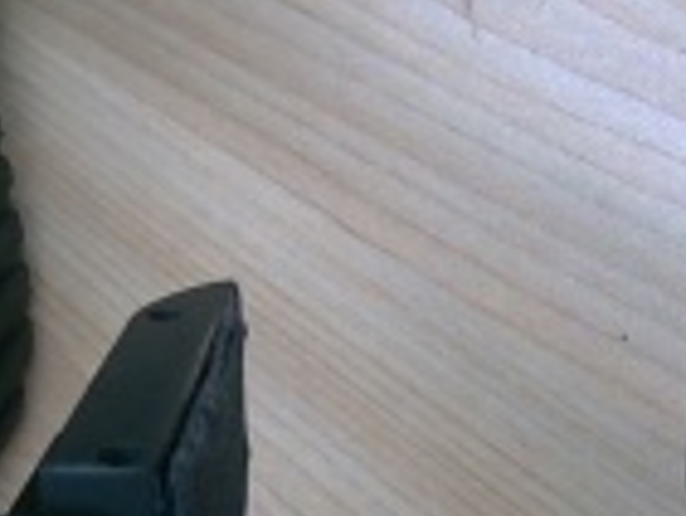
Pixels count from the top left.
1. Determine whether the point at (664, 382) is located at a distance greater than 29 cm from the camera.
No.
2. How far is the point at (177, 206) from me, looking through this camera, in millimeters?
191 mm.
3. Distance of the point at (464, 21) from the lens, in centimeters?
19.3 cm.
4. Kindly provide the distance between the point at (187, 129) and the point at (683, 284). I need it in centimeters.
9.2 cm.
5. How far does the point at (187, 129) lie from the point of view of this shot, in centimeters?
19.4 cm.
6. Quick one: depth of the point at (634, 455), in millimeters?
174 mm.
